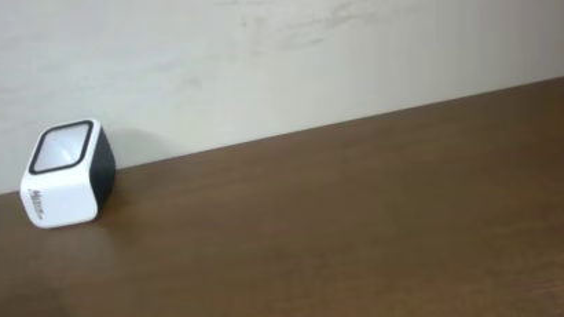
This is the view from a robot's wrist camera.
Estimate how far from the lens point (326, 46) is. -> 0.583 meters.
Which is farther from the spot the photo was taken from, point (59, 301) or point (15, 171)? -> Point (15, 171).
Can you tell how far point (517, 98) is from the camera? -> 0.585 meters.
